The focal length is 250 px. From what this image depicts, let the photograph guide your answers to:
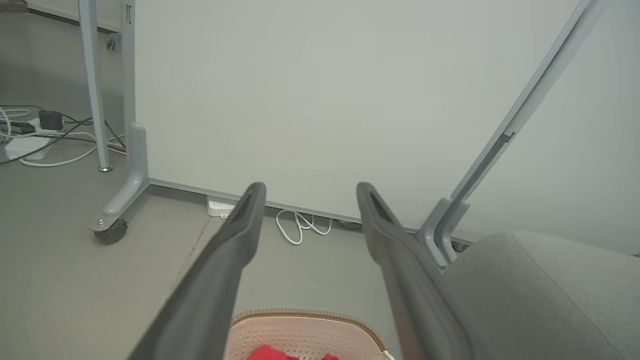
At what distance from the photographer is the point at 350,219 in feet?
2.766

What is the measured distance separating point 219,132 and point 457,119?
0.653 metres

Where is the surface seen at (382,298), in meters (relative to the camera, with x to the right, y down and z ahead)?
(0.177, 0.360, 0.690)

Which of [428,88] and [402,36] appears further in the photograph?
[428,88]

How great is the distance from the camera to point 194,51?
54.4cm

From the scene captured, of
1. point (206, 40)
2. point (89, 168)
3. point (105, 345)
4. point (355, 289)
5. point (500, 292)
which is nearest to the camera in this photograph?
point (105, 345)

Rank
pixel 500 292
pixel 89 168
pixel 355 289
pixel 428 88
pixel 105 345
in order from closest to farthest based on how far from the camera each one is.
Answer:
pixel 105 345 < pixel 500 292 < pixel 428 88 < pixel 355 289 < pixel 89 168

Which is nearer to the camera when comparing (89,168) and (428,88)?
(428,88)

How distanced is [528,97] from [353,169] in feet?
1.729

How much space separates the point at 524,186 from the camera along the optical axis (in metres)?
0.823

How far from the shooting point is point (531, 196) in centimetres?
84.8

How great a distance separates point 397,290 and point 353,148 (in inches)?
25.59

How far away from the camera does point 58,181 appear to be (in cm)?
67.9

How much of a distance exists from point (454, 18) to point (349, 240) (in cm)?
69.6

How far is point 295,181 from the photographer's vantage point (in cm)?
74.5

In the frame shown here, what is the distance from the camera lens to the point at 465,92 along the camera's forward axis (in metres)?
0.639

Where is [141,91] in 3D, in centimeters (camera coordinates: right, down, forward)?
(-43.4, -19.6, 57.9)

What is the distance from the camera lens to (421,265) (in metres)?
0.062

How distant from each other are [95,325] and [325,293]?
1.614 feet

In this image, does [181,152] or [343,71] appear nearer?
[343,71]

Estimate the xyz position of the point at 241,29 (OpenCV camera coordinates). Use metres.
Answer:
(-0.172, -0.312, 0.529)

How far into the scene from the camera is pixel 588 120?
0.696 m

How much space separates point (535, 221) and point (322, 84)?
0.968m
